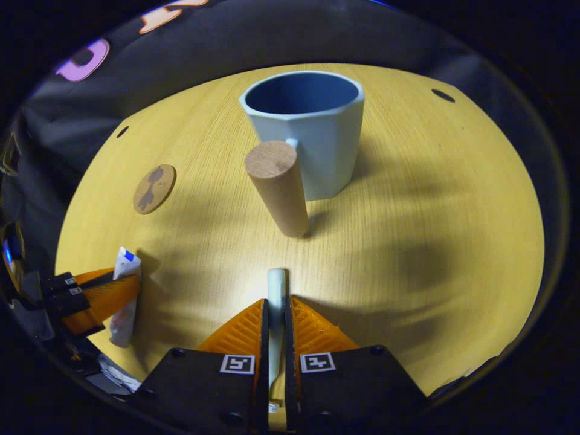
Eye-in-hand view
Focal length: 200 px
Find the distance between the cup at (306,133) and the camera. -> About 91 mm.
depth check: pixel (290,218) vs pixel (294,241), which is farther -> Pixel (294,241).
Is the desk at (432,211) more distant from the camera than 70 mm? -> Yes.
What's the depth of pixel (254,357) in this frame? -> About 60 mm.
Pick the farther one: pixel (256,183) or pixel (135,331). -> Pixel (135,331).
